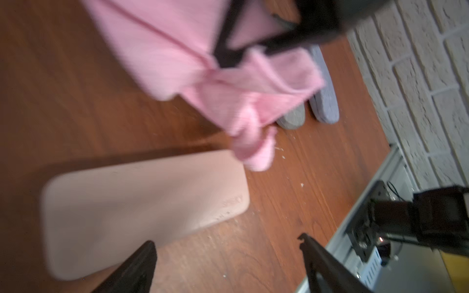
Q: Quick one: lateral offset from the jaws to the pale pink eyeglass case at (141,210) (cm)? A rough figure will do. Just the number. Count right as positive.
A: -8
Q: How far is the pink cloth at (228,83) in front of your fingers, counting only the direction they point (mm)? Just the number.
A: 56
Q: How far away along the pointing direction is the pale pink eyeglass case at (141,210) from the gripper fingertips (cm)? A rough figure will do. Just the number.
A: 4
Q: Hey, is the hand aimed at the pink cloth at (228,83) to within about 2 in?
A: no
